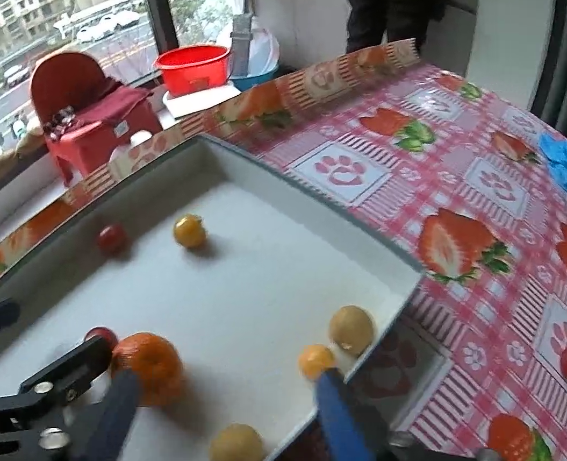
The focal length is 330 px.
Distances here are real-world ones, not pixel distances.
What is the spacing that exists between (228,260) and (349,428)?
0.529ft

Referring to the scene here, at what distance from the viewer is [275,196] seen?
0.824ft

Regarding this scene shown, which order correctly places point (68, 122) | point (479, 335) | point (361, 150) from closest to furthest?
point (479, 335)
point (361, 150)
point (68, 122)

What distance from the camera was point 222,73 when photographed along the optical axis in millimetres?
1359

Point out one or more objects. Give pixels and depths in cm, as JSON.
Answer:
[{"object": "white tray", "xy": [391, 252], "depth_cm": 19.8}]

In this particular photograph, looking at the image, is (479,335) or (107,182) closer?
(479,335)

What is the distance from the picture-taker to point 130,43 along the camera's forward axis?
157.0cm

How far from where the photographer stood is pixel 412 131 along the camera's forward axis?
1.171 ft

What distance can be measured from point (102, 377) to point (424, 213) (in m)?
0.273

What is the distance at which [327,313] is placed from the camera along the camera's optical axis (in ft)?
0.655

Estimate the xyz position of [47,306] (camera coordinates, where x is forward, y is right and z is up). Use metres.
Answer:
(0.195, -0.174, -0.051)

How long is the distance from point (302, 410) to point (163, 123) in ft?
4.222

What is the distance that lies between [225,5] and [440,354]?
6.392 feet

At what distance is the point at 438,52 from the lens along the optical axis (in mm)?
1074

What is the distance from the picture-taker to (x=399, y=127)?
361 mm

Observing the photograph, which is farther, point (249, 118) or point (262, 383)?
point (249, 118)

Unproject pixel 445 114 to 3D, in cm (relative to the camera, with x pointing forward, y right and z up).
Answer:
(40.0, 22.6, 16.6)

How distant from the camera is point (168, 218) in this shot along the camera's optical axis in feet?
0.824
